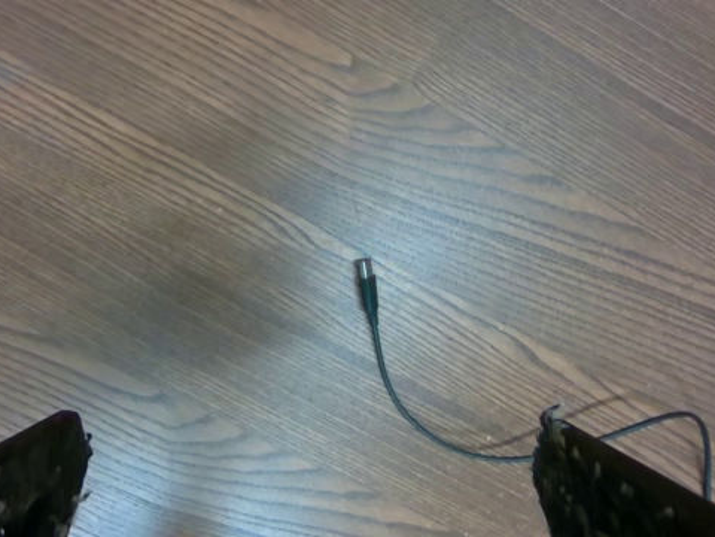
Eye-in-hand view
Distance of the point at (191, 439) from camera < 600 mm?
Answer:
Yes
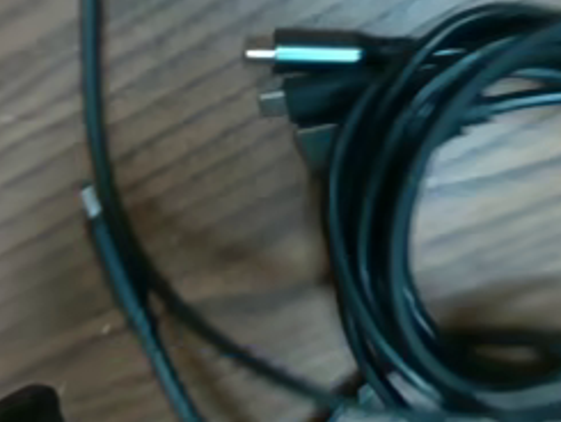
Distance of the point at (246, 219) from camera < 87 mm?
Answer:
No
